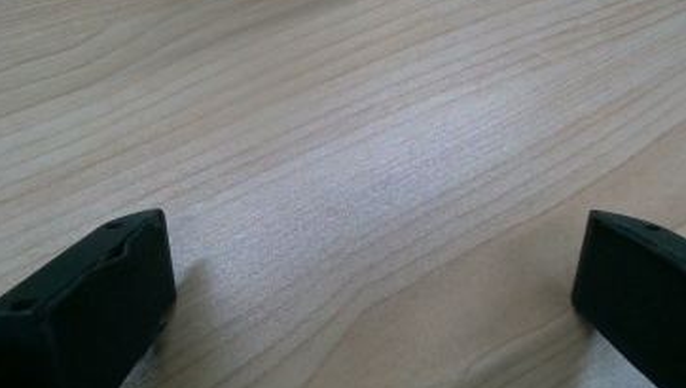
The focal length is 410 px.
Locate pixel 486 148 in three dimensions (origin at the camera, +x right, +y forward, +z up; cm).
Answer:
(4.0, 11.8, 1.3)

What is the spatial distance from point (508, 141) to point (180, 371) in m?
0.10

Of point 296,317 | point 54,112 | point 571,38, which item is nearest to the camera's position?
point 296,317

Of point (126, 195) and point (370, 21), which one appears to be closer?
point (126, 195)

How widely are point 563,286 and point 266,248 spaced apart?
73 mm

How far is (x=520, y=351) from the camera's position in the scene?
0.09 metres

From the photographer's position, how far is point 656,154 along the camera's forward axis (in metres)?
0.12

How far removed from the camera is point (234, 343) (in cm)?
9.2

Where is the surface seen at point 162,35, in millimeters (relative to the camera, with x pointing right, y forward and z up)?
(-60, 133, 52)

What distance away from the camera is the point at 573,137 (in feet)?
0.40

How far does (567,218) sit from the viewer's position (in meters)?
0.11

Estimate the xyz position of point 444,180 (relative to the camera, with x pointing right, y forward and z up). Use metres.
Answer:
(0.027, 0.112, 0.004)

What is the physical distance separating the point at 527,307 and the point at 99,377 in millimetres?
89

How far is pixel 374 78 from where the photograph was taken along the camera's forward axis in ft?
0.42

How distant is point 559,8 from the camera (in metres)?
0.14

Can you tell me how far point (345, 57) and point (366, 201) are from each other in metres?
0.05

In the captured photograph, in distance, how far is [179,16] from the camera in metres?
0.14

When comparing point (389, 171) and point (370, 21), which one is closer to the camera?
point (389, 171)

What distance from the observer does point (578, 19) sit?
143mm

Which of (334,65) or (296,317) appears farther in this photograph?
(334,65)

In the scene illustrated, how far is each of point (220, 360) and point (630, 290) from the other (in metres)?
0.08

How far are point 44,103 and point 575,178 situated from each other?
155mm

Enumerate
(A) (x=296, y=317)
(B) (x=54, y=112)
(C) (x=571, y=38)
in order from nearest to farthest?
(A) (x=296, y=317), (B) (x=54, y=112), (C) (x=571, y=38)
